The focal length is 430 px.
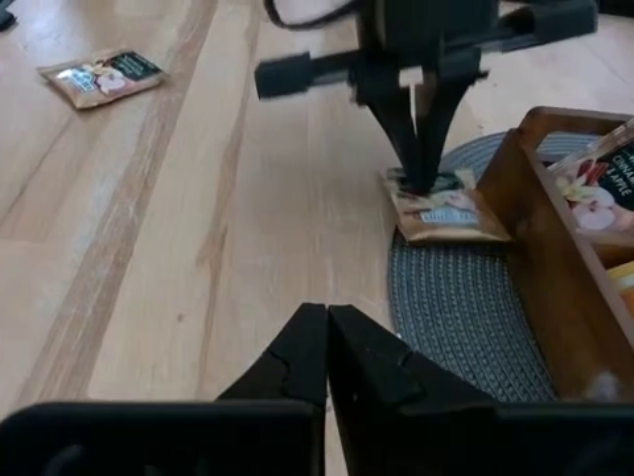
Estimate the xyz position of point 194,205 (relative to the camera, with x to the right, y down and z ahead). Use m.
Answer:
(-0.073, -0.019, 0.251)

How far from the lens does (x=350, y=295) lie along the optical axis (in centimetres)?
22.9

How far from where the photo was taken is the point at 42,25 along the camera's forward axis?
35.7 cm

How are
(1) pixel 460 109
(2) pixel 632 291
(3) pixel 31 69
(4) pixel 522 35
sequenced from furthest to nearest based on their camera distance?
1. (1) pixel 460 109
2. (3) pixel 31 69
3. (4) pixel 522 35
4. (2) pixel 632 291

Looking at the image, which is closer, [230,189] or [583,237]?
[583,237]

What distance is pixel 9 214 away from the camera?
22.2 cm

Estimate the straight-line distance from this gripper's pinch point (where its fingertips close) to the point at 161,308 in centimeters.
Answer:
12.3

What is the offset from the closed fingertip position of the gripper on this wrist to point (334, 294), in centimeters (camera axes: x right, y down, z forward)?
(0.7, 1.1, 11.8)

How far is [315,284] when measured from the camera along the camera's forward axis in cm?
22.9

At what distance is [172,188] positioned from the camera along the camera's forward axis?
0.842 ft

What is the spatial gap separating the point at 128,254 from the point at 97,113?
133mm

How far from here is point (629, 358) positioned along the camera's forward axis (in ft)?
0.57

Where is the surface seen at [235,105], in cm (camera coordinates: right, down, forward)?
(-6.3, -10.2, 32.5)

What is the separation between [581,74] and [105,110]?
45.9 centimetres

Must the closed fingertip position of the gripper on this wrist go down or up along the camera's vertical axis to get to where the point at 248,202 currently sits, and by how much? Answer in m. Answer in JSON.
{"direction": "up", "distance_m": 0.040}

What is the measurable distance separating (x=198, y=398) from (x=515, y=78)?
1.355ft

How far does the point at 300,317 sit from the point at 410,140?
0.19m

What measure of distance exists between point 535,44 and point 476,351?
16.4 centimetres

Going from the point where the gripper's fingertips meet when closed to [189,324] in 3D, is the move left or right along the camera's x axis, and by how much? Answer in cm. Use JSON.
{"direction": "left", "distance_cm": 6.3}

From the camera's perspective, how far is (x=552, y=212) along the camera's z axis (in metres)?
0.22

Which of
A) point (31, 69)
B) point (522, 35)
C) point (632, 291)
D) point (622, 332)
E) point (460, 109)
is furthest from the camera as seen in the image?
point (460, 109)

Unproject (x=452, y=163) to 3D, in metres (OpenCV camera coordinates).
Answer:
(0.098, -0.054, 0.321)

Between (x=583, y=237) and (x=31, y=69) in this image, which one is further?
(x=31, y=69)

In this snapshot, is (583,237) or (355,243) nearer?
(583,237)

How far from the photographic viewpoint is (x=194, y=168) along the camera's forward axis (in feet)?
0.89

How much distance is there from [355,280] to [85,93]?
0.772 feet

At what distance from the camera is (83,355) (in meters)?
0.18
